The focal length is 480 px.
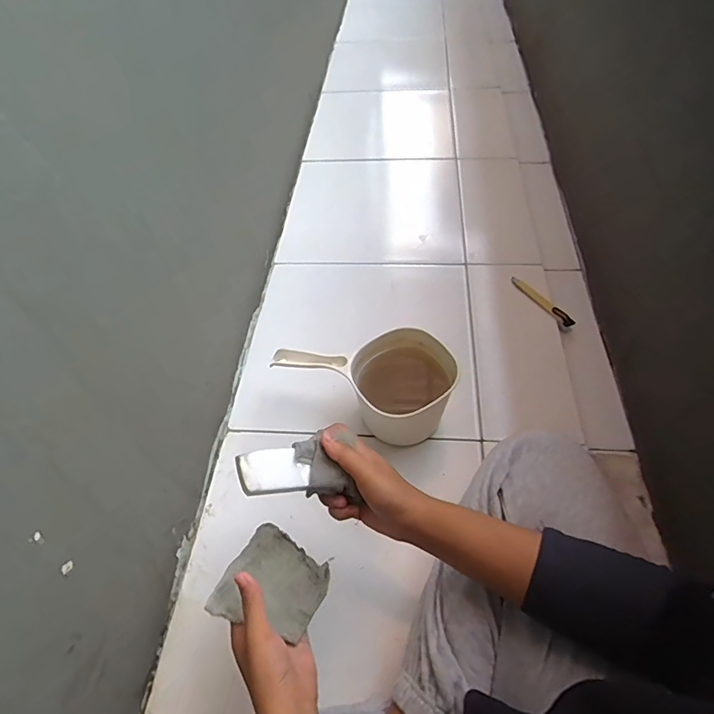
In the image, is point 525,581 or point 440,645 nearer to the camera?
point 525,581

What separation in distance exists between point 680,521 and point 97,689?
701mm

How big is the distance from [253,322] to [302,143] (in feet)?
1.993

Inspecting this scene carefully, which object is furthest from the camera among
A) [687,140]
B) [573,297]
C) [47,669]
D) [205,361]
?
[573,297]

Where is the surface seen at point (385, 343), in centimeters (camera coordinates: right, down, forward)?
(4.3, -2.1, 71.9)

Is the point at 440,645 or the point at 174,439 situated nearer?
the point at 440,645

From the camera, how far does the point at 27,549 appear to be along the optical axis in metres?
0.373

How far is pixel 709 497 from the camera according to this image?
0.572m

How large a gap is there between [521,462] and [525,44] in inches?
61.50

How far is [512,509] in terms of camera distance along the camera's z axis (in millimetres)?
468

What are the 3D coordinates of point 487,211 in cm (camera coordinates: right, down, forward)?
(30.5, -33.8, 110.7)

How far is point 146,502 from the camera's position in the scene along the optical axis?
21.74 inches

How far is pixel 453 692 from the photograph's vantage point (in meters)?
0.423

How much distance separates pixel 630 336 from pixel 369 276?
477 mm

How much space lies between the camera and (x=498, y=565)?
15.94 inches

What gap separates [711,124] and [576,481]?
376mm

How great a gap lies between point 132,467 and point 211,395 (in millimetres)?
209

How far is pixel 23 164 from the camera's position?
0.358m

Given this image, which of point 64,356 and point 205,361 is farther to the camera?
point 205,361

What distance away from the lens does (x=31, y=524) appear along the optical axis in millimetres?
378

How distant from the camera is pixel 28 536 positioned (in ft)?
1.227

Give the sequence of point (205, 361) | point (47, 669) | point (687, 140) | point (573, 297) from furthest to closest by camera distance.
1. point (573, 297)
2. point (205, 361)
3. point (687, 140)
4. point (47, 669)

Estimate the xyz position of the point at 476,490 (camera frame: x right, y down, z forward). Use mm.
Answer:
(128, 143, 509)
